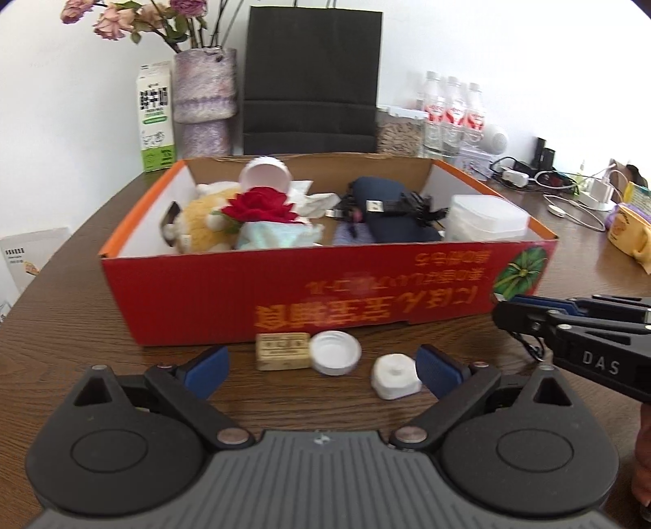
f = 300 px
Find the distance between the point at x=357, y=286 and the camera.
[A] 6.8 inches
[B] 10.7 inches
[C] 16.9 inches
A

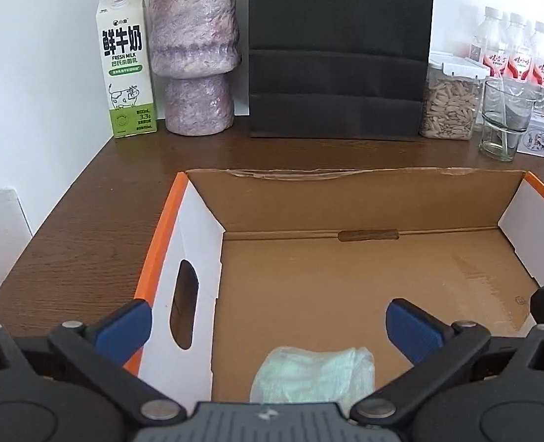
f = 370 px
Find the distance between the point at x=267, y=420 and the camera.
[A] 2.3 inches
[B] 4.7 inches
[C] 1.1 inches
A

